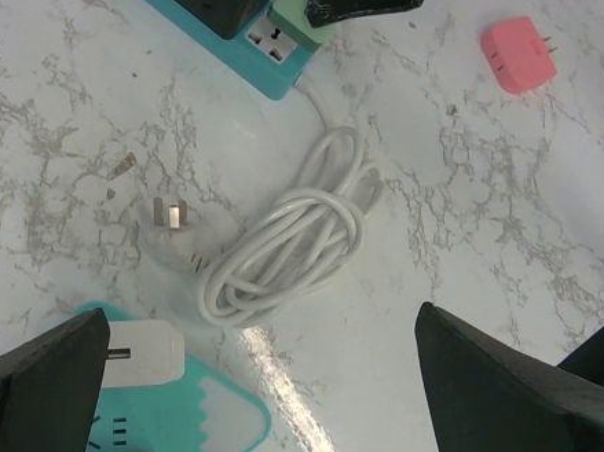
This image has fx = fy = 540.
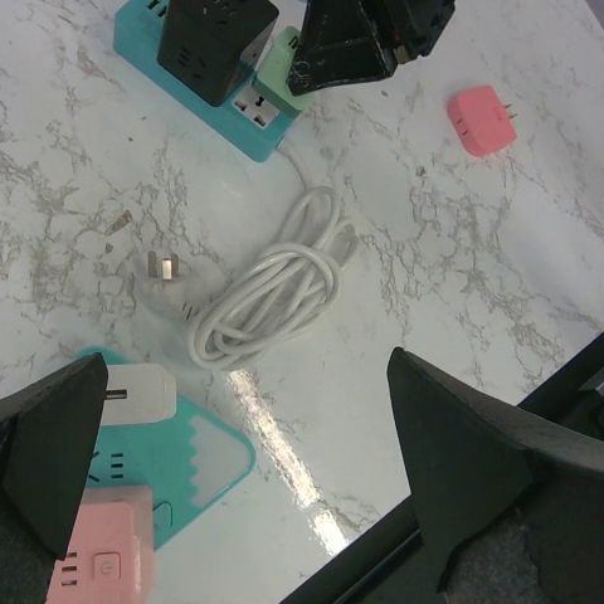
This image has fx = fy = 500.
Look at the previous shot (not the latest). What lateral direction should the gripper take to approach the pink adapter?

right

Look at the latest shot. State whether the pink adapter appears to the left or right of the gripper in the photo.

right

